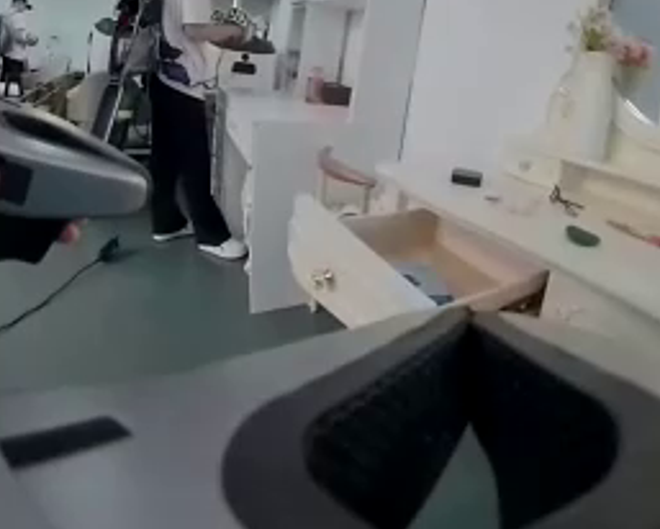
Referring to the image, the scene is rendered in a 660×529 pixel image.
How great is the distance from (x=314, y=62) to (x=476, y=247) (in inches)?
58.35

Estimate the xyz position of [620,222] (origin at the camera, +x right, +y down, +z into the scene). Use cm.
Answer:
(51.4, -4.6, 57.7)

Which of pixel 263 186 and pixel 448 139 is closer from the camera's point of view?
pixel 448 139

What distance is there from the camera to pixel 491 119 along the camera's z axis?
1.024 m

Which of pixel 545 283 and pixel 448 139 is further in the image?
pixel 448 139

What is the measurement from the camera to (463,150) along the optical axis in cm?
117.6

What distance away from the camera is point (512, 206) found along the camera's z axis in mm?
613

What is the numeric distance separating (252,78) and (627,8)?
7.867 feet

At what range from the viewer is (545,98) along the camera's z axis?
0.821 metres

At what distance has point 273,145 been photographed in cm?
134.0

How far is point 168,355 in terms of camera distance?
140.3 cm

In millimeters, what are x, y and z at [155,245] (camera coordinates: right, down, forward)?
(-868, -62, 2053)

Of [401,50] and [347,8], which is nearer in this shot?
[401,50]

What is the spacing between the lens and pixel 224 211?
2.058 m

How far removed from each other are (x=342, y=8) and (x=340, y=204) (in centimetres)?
100.1

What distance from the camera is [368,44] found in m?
1.259

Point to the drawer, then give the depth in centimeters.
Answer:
(448, 255), 77.3 centimeters

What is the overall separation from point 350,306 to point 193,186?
149.6 centimetres
